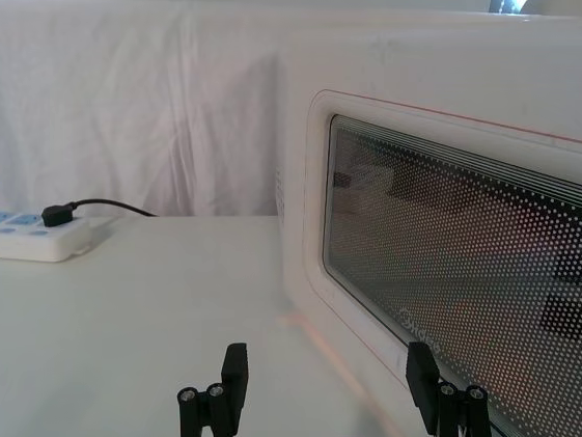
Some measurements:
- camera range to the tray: not in the image
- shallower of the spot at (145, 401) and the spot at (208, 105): the spot at (145, 401)
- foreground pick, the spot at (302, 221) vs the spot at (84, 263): the spot at (302, 221)
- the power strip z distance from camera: 487 millimetres
